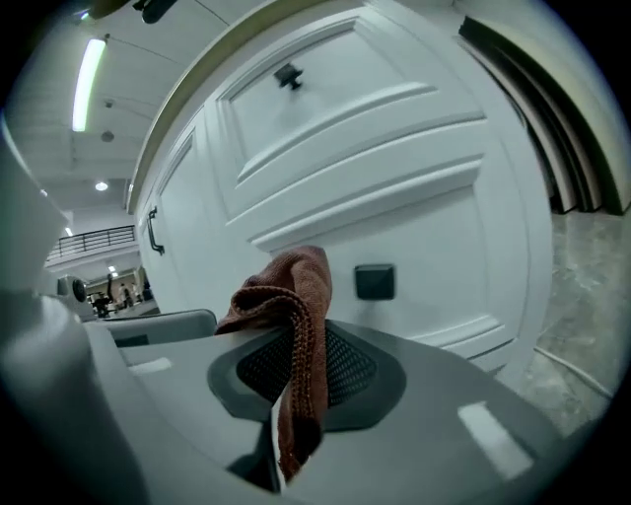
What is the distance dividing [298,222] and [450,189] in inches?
5.04

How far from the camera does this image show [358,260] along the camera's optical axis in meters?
0.12

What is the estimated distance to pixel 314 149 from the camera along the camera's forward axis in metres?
0.12

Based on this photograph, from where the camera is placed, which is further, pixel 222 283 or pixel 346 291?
pixel 222 283

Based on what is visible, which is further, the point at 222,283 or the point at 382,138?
the point at 222,283

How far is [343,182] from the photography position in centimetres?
11.1

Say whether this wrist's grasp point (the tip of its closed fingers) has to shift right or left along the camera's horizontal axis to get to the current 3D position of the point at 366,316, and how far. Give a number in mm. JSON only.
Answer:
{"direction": "right", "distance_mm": 55}

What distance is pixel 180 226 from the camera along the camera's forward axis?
22.2cm

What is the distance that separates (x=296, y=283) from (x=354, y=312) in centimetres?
7.0

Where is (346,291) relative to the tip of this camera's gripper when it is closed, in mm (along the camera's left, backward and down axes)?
(-36, -26, -12)

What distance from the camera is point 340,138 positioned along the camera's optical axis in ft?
0.35

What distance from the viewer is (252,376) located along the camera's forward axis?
54 mm

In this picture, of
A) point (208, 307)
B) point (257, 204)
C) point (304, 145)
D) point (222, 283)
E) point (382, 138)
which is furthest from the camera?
point (208, 307)

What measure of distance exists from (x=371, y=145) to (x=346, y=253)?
0.09 m

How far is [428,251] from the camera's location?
102 mm

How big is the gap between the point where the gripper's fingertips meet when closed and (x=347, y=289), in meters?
0.05

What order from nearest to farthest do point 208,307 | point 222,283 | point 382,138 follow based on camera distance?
1. point 382,138
2. point 222,283
3. point 208,307

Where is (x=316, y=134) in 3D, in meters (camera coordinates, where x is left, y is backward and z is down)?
(-0.001, -0.113, -0.100)

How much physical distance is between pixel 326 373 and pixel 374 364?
1.94 inches

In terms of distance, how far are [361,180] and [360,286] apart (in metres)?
0.08

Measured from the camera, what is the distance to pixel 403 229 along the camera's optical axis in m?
0.11

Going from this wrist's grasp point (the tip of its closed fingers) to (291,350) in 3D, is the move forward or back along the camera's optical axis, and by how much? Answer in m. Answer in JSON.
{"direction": "back", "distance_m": 0.022}

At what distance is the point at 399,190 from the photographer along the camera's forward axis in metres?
0.10

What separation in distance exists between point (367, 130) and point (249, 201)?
131mm

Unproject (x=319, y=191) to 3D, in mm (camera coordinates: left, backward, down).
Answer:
(-4, -118, -46)

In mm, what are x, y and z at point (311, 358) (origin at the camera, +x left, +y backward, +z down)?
(3, -81, 70)
